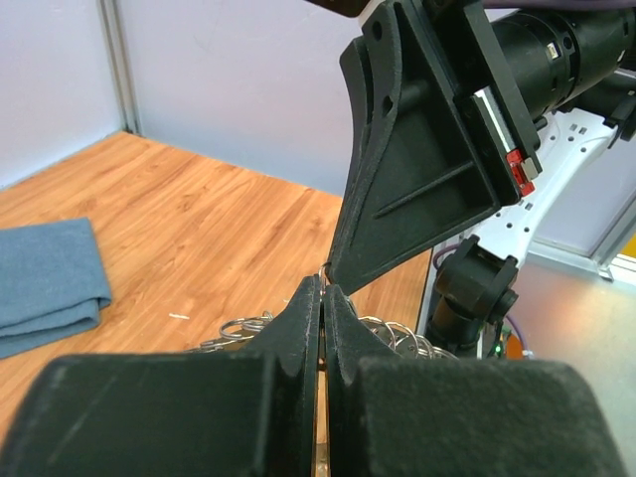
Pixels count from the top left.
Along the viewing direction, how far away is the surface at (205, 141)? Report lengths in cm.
Close to 86.8 cm.
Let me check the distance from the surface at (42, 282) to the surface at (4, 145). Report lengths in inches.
Around 12.8 in.
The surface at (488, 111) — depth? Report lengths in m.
0.157 m.
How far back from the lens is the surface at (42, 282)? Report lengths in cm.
I'd estimate 48.7 cm.
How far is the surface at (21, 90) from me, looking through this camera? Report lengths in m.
Around 0.650 m.
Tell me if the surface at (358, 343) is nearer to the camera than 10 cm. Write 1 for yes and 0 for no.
1
